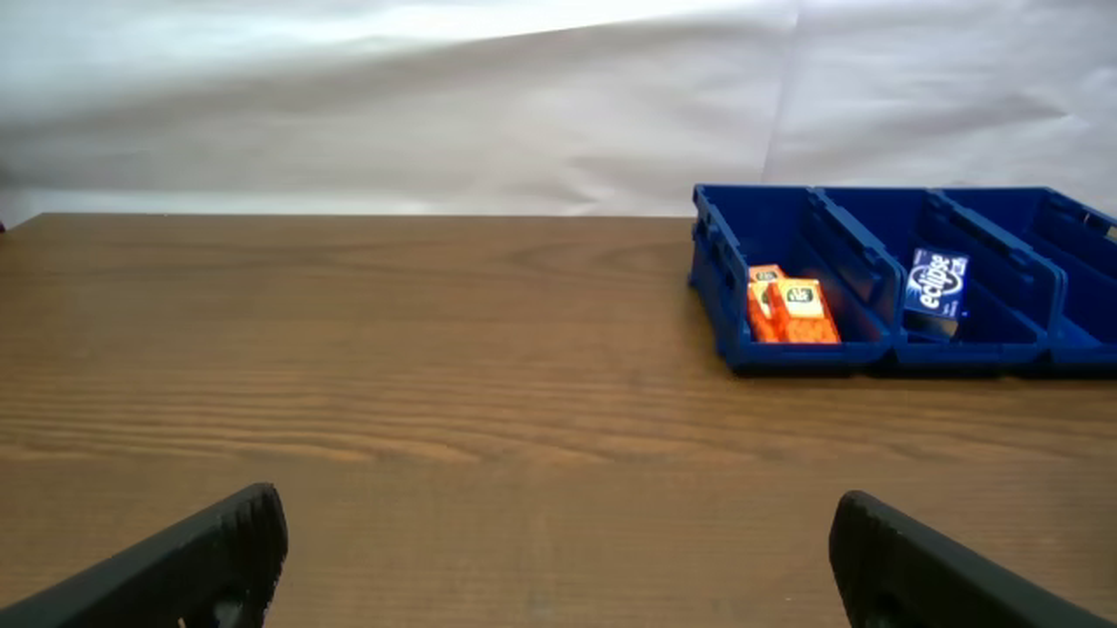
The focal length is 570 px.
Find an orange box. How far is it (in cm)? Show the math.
Position in the image: (800, 313)
Endpoints: (789, 279), (810, 342)
Apparent size = sqrt((810 - 789)**2 + (342 - 279)**2) = 66 px
True size ~ 4.7 cm
Distance = focal length * true size / apparent size = 570 * 4.7 / 66 = 40.6 cm
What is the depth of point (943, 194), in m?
0.445
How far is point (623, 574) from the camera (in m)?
0.263
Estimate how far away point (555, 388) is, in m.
0.374
